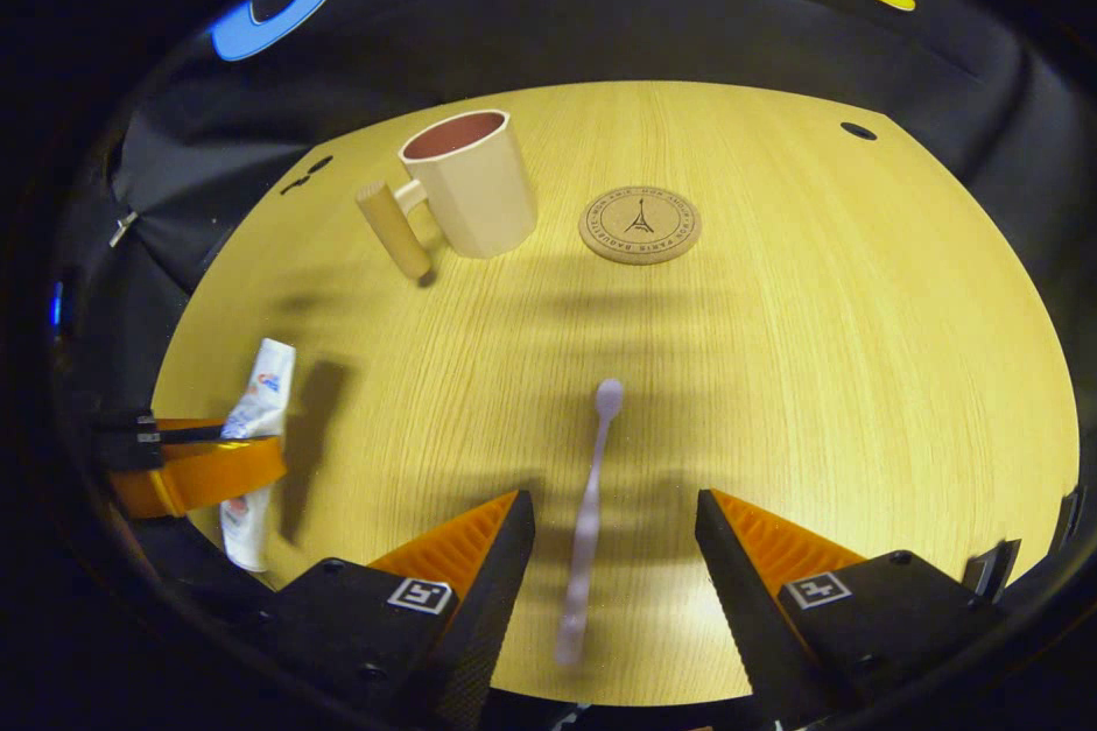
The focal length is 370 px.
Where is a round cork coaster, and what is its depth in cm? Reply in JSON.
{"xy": [638, 222], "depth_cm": 26.3}
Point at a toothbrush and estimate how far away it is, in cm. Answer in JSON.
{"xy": [607, 396], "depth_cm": 19.9}
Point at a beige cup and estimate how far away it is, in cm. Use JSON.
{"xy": [462, 157], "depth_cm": 18.8}
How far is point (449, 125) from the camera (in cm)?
21.8
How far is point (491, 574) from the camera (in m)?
0.082
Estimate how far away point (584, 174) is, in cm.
30.9
